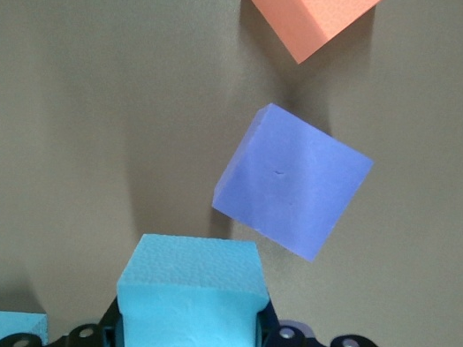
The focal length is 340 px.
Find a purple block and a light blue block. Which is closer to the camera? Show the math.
Purple block: at (290, 179), depth ~ 17.2 cm
Light blue block: at (192, 292), depth ~ 13.0 cm
Depths: 13.0 < 17.2
Closer: light blue block
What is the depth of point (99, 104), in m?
0.23
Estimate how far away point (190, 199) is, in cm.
23.5
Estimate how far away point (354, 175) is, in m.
0.17
